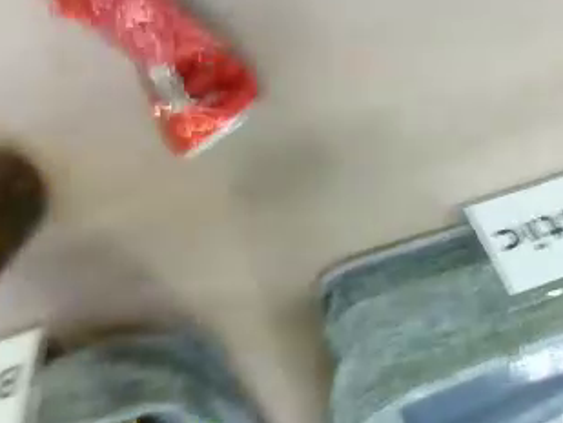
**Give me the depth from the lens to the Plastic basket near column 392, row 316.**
approx. 12.1 inches

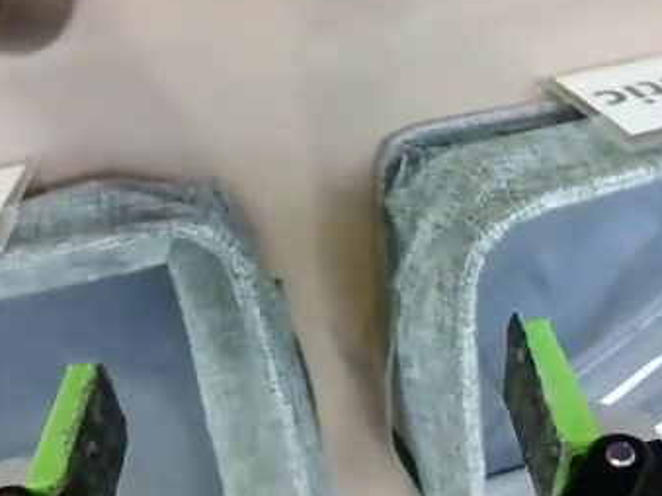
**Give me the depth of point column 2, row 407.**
approx. 12.7 inches

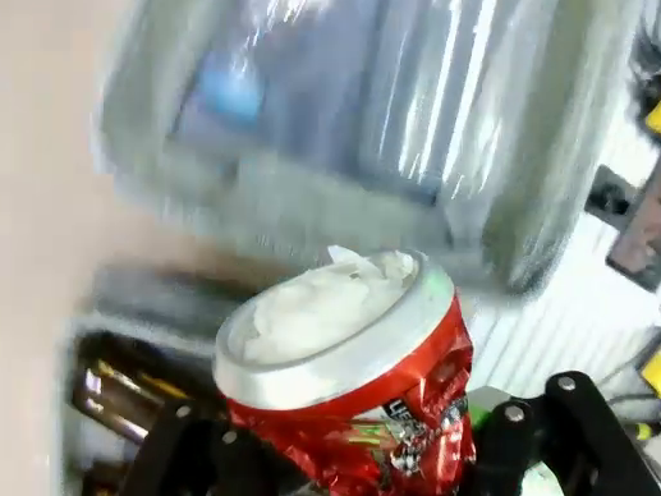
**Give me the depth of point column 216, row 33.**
approx. 9.1 inches

